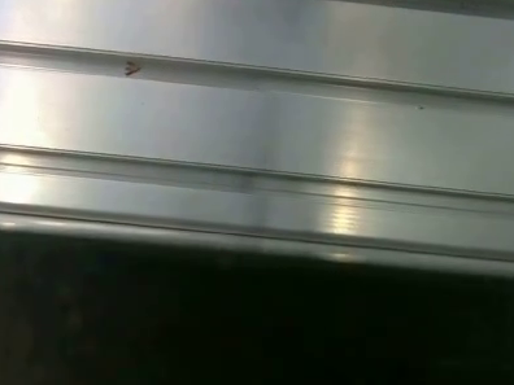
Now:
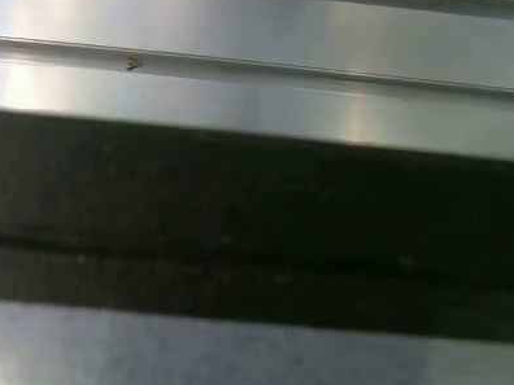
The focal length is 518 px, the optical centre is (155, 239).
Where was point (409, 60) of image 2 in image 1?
[425, 65]
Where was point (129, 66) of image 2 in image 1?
[127, 71]
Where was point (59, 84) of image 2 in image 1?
[54, 92]
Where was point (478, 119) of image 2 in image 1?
[498, 129]
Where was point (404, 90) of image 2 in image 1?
[419, 97]
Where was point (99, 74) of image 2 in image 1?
[96, 79]
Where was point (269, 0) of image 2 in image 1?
[276, 1]
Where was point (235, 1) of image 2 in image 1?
[240, 2]
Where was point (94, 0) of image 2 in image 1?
[94, 1]
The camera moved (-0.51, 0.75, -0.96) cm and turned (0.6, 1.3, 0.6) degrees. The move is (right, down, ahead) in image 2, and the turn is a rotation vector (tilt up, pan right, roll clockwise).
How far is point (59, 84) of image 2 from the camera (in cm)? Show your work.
In image 1: (54, 92)
Lens distortion: small
Without the rotation = (54, 92) rotated by (-0.6, -1.3, -0.6) degrees = (41, 98)
Disparity in x = 41 - 59 = -18 px
Pixels from centre = 41 - 155 = -114 px
Depth = (focal length * move right - pixels from centre * move ahead) / disparity = (518 * (-0.51) - (-114) * (-0.96)) / (-18) = (-264.18 - 109.44) / (-18) = -373.62 / (-18) = 20.8 cm
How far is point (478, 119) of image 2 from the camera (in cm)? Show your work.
In image 1: (498, 129)
Lens distortion: too large to triangulate
Depth by eye ~ 21.5 cm
